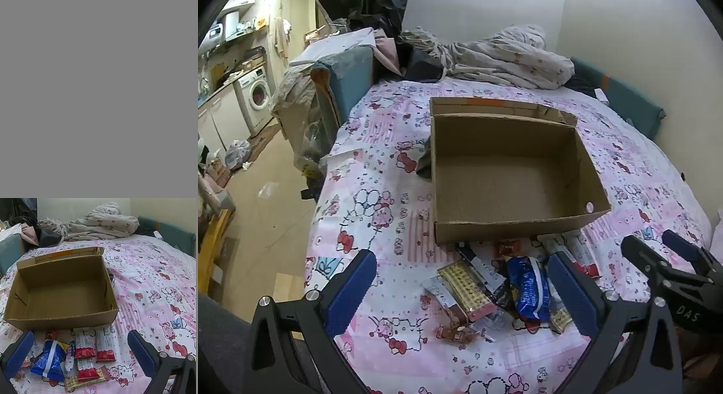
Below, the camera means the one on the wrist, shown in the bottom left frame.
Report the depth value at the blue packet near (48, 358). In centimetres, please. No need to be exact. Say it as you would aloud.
Nineteen centimetres.
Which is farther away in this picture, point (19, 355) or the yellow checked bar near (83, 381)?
The yellow checked bar near (83, 381).
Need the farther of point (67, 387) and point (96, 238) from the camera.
Point (96, 238).
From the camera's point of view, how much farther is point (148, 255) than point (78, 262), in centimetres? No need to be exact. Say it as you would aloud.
Thirty-two centimetres.
